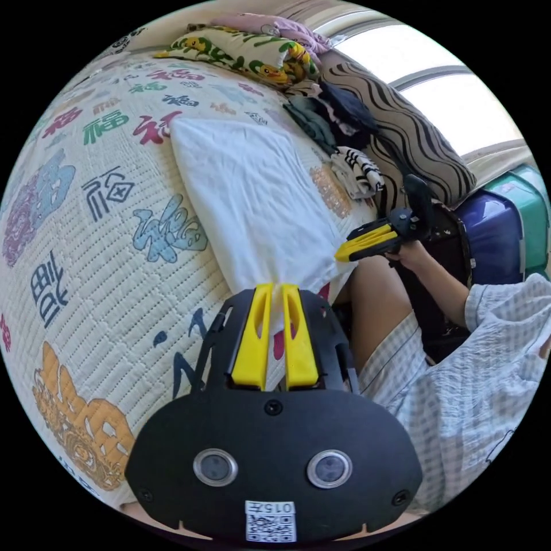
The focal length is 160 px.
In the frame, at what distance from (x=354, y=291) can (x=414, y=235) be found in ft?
0.736

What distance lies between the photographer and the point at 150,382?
0.102 m

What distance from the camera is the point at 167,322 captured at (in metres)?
0.126

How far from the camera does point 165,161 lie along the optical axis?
14.0cm

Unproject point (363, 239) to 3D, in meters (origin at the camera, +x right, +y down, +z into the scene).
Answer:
(0.132, -0.063, 0.220)

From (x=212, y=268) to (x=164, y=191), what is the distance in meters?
0.108

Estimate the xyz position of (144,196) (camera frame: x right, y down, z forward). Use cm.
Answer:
(-14.3, -9.1, 12.4)

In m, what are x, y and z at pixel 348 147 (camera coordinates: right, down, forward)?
(0.226, -0.422, 0.375)

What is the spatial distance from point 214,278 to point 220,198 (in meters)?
0.090

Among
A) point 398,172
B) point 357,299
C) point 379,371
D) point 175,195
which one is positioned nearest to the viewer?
point 175,195

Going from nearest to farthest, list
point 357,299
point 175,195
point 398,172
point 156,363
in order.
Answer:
point 156,363
point 175,195
point 357,299
point 398,172

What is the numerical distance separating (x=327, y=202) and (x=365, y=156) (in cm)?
35.8

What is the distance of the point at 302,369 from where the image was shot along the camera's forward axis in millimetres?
64

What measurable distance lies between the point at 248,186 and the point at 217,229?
0.088 meters

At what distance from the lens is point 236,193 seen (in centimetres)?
18.0

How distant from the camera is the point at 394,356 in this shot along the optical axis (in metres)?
0.255

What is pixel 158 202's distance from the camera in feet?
0.438

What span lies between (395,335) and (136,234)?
450 mm

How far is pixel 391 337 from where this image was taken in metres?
0.278

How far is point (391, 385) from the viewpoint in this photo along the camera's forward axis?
0.704 feet

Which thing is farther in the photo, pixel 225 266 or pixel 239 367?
pixel 225 266

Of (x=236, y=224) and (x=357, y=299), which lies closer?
(x=236, y=224)
